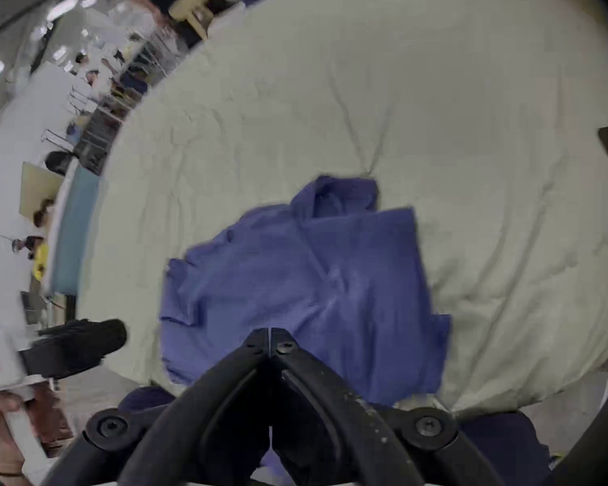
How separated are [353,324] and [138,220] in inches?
17.83

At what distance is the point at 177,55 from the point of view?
4.168 ft

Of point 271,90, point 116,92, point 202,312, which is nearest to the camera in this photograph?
point 202,312

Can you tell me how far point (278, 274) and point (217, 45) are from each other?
71.8 centimetres

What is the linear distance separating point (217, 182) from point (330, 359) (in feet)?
0.841

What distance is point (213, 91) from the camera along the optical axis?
1.243 feet

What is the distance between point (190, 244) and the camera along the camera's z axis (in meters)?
0.284

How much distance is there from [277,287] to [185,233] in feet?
0.603

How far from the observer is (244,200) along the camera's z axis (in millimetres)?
257

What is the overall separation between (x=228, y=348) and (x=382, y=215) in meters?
0.192

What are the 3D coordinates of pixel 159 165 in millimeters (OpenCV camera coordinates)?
(-307, -166, 402)

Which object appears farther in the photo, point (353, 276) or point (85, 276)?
point (85, 276)

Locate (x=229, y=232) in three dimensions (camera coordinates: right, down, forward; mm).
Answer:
(-82, -11, 240)

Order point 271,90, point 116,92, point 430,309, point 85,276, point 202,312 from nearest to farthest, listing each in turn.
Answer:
point 430,309 → point 202,312 → point 271,90 → point 85,276 → point 116,92

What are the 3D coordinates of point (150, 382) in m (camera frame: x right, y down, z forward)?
(-0.248, 0.243, 0.277)

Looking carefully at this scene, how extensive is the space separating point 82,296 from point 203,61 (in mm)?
891

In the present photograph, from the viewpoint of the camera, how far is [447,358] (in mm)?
135

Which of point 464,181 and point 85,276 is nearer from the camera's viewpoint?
point 464,181

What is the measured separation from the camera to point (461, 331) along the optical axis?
0.447ft

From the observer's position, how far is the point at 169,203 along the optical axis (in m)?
0.338

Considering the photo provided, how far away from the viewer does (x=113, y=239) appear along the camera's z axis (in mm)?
447

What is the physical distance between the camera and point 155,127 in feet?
1.615

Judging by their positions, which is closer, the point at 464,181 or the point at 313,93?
the point at 464,181
